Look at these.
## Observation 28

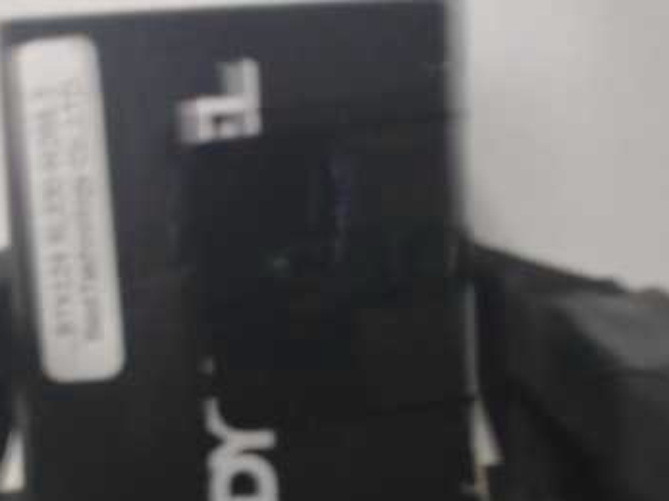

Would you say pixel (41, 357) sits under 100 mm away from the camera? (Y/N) N.
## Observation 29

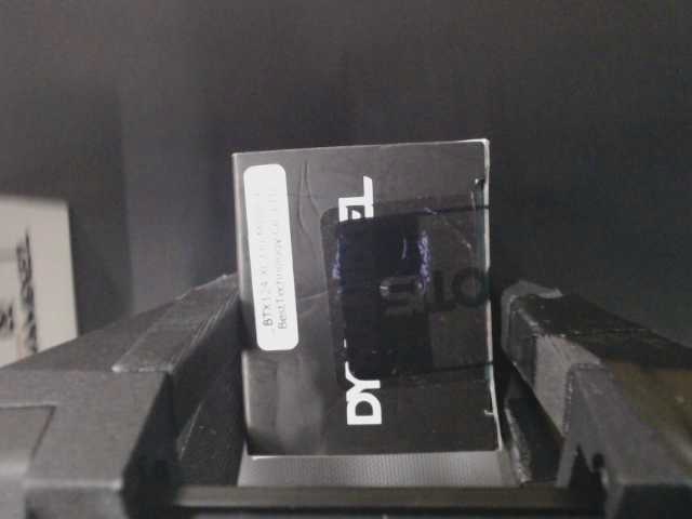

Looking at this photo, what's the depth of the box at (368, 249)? ~128 mm.
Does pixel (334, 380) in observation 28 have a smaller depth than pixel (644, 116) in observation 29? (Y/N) Y.
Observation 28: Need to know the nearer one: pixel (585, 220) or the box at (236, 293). The box at (236, 293).
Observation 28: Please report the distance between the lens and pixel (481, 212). ~184 mm.
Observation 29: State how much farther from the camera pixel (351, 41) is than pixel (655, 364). ~99 mm.
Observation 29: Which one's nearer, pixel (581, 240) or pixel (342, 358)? Pixel (342, 358).
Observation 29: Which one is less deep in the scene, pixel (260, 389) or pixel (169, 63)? Pixel (260, 389).
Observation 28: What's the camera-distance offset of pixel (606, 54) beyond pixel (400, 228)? ~54 mm.
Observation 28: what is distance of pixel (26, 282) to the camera ~128 mm.
